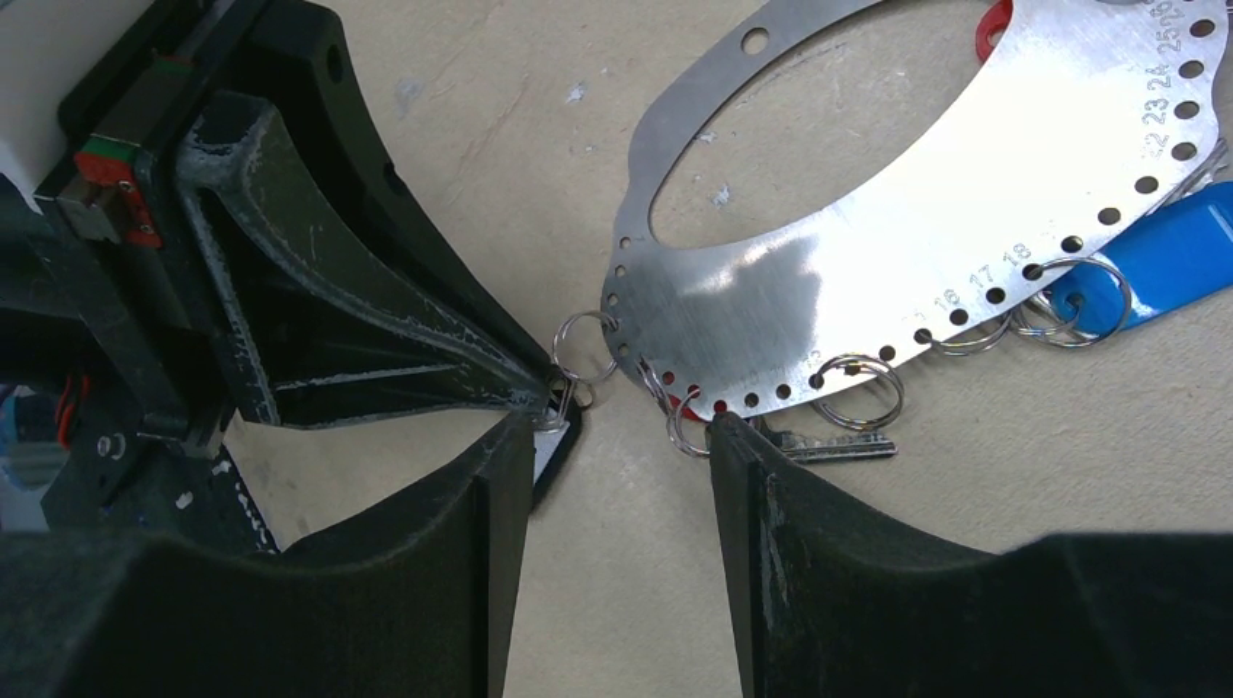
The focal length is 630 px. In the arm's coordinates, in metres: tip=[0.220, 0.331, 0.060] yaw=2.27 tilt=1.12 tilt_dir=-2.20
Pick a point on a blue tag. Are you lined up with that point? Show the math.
Blue tag: at (1171, 253)
Spot straight below the gripper: (694, 432)
Error right in the picture ~ 0.119 m
Error up in the picture ~ 0.037 m
Picture right, in the arm's axes = (cos(yaw), sin(yaw)) = (cos(2.27), sin(2.27)) = (-0.644, 0.765)
Picture up, in the arm's axes = (-sin(yaw), cos(yaw)) = (-0.765, -0.644)
Move = error right * picture right + error up * picture up = 0.119 * (-0.644, 0.765) + 0.037 * (-0.765, -0.644) = (-0.105, 0.067) m
New position = tip + move = (0.220, 0.331) + (-0.105, 0.067) = (0.115, 0.398) m
Distance to move = sqrt((-0.105)**2 + 0.067**2) = 0.125 m
Lined up (within 0.02 m)? 0.125 >= 0.02, so no
